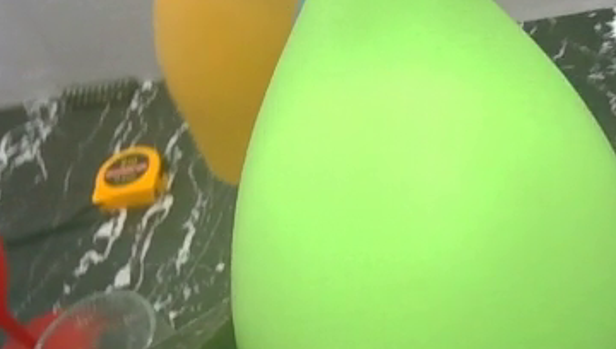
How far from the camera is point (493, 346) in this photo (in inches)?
3.60

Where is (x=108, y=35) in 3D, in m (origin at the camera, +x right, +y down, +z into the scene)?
(-0.183, -0.132, 0.774)

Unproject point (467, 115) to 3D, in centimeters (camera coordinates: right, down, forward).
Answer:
(2.1, -0.8, 9.6)

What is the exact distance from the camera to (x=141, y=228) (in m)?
0.649

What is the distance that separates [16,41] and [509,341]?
77.6 centimetres

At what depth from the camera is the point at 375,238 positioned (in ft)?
0.312

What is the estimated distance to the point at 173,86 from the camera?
1.150ft

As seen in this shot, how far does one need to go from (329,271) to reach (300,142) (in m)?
0.018

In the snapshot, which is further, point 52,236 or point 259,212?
point 52,236

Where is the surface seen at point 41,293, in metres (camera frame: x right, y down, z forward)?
(-0.202, 0.094, 0.630)

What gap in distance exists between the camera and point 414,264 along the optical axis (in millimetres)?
93

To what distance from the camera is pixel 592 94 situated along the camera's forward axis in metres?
0.594

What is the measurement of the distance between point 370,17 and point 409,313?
0.040 metres

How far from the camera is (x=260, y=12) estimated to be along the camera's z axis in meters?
0.323

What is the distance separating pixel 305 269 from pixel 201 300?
18.94 inches

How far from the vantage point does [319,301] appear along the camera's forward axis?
0.099m

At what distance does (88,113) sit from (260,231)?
720 millimetres

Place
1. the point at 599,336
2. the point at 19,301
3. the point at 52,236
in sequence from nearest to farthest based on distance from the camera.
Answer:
1. the point at 599,336
2. the point at 19,301
3. the point at 52,236

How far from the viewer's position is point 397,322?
9.4 centimetres

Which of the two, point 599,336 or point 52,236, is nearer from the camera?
point 599,336

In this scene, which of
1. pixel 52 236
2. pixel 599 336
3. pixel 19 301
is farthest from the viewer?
pixel 52 236
